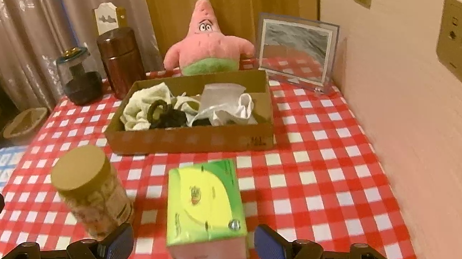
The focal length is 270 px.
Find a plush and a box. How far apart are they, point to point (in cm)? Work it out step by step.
Plush: pixel (205, 50), depth ~ 62.7 cm
Box: pixel (233, 137), depth ~ 48.9 cm
Gap in the image plane ~ 24.0 cm
Depth gap = 62.7 - 48.9 = 13.8 cm
Distance = sqrt(gap in the image plane**2 + depth gap**2) = sqrt(24.0**2 + 13.8**2) = 27.7 cm
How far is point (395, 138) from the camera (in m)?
0.365
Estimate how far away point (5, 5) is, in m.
1.320
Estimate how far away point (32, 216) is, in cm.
48.5
